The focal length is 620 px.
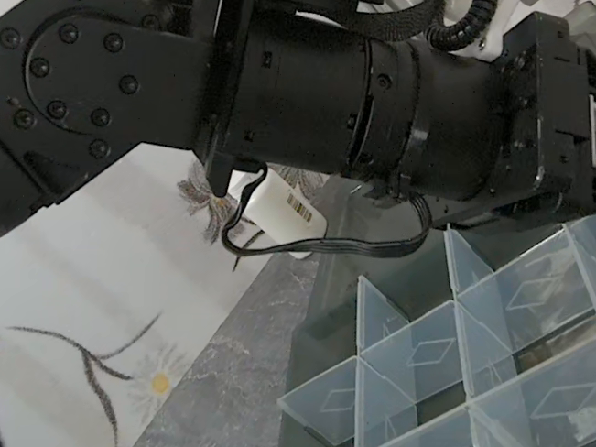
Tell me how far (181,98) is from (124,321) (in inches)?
22.19

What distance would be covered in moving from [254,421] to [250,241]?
0.804 ft

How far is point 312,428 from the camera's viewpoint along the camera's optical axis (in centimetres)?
45.0

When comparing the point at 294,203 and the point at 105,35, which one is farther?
the point at 294,203

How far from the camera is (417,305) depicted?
467 millimetres

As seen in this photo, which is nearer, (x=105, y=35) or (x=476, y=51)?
(x=105, y=35)

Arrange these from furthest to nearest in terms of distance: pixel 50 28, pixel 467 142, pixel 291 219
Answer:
pixel 291 219
pixel 467 142
pixel 50 28

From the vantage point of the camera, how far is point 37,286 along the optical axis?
687 millimetres

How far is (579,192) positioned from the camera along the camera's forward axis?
0.720 ft

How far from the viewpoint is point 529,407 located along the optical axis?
312 mm

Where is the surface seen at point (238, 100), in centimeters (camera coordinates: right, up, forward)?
(-2.0, 4.1, 21.0)

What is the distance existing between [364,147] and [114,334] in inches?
22.22

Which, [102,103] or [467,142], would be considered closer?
[102,103]

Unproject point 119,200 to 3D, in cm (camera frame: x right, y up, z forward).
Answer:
(-19.7, 3.0, 70.1)

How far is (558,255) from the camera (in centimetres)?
33.9

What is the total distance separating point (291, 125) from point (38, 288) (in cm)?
55.0

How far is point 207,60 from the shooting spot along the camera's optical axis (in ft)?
0.652

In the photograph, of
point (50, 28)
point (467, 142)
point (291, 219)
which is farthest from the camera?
point (291, 219)

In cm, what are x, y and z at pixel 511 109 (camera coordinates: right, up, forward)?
(8.0, 4.1, 22.8)

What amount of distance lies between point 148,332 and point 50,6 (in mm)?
583

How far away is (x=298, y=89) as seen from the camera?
21.3 centimetres

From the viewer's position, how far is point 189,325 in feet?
2.474

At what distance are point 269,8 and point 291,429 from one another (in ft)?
0.990
